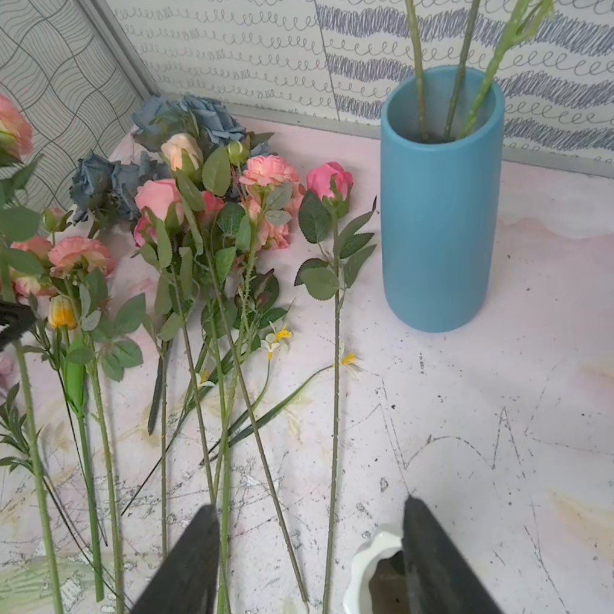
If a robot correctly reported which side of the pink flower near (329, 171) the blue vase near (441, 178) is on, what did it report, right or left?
right
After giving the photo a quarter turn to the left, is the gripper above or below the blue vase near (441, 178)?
below
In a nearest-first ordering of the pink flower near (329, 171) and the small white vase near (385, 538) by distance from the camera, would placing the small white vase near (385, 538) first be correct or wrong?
correct
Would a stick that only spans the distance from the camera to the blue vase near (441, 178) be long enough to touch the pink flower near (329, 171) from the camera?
no
